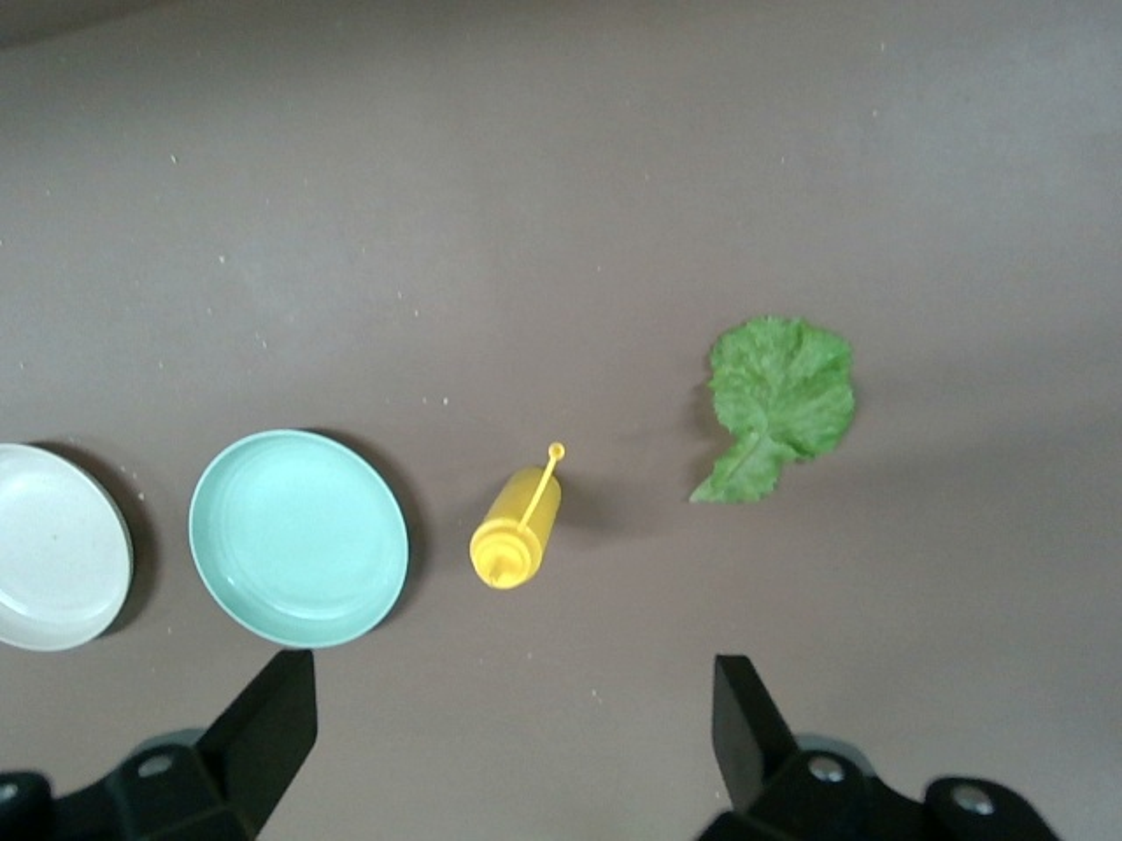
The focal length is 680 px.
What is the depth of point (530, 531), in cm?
44.3
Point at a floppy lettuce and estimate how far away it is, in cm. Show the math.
Position in the image: (781, 386)
Endpoints: (767, 494), (790, 319)
Size in the image = √((790 − 767)² + (494 − 319)²) = 177 px
True size ≈ 14.2 cm
Depth = focal length × true size ÷ size in the image = 680 × 14.2 ÷ 177 = 54.6 cm
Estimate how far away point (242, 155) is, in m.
0.551
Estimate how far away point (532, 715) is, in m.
0.625
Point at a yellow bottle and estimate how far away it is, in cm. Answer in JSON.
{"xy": [512, 535], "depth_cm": 43.6}
